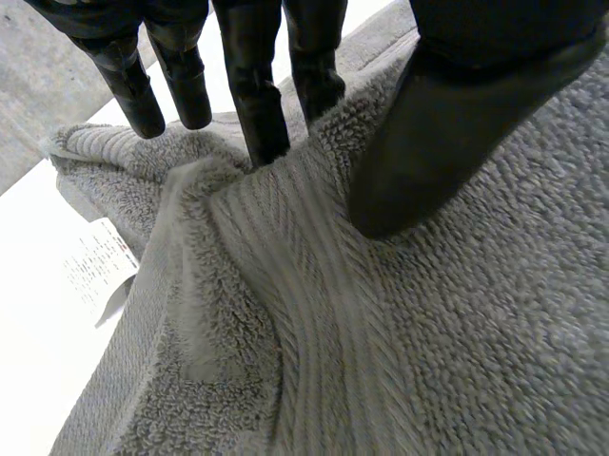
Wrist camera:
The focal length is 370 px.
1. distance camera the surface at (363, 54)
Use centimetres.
~27.2 cm
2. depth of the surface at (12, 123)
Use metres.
~0.514 m
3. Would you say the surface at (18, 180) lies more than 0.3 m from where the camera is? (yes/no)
Yes
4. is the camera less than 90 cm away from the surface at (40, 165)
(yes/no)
Yes
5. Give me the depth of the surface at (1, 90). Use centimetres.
~50.2 cm
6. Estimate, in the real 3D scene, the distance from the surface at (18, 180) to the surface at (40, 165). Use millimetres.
~35 mm
